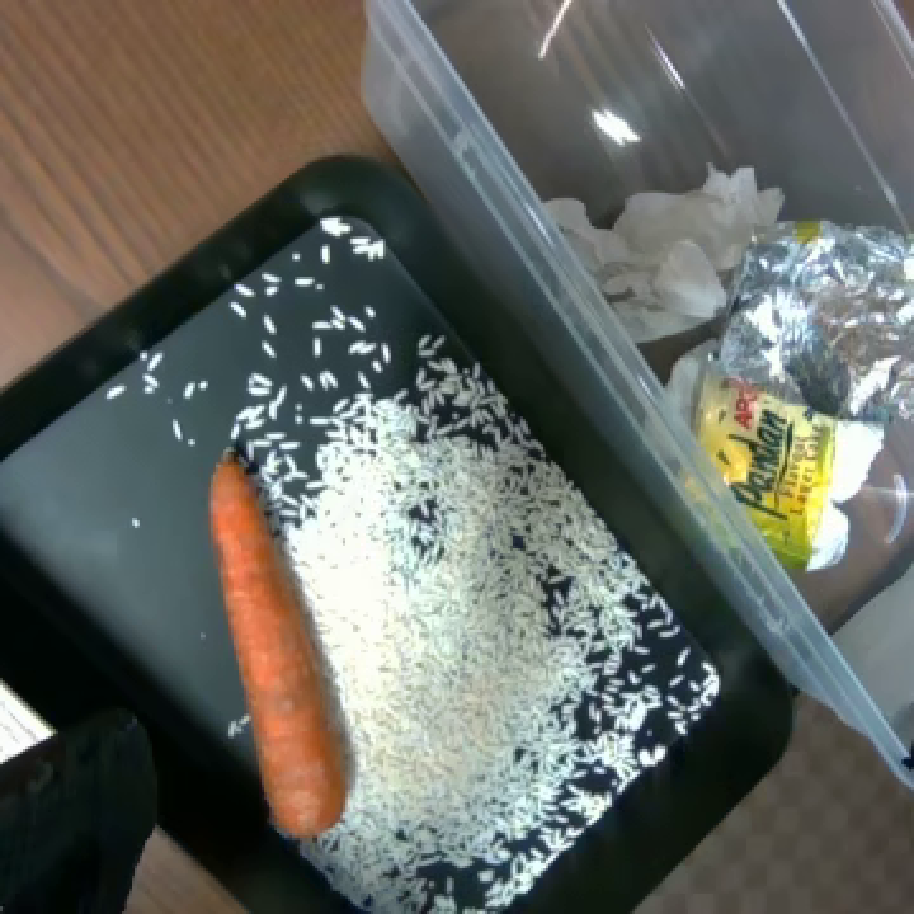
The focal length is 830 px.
Only counting the approach direction, the carrot at pixel <283, 681> is forward of the fingertip plane by fourteen centimetres.
Compared with the jaws, the carrot at pixel <283, 681> is off to the left.
